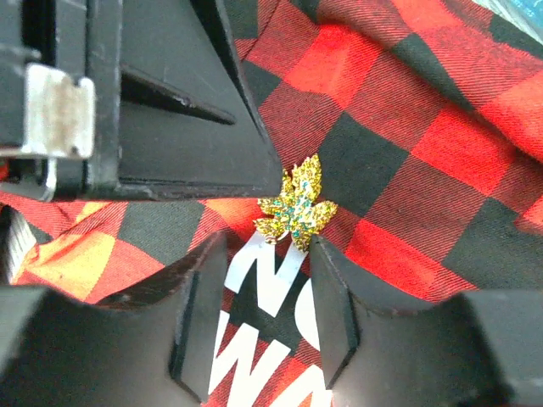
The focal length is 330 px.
**Is the garment at (x=413, y=97) closer to the image's right edge than to its left edge?**
Yes.

**Turned upside down by a half turn, would the image show the garment at (x=413, y=97) in its right half?**
No.

